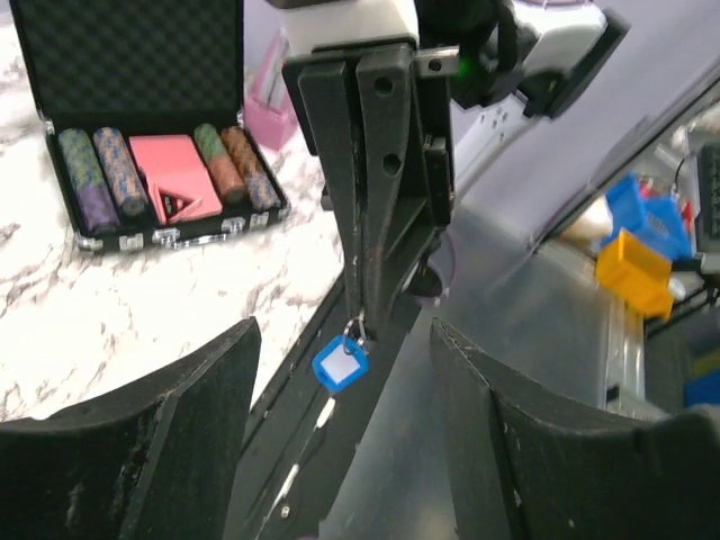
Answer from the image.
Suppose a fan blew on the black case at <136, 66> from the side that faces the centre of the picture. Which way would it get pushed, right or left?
left
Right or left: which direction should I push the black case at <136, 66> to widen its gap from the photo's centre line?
left
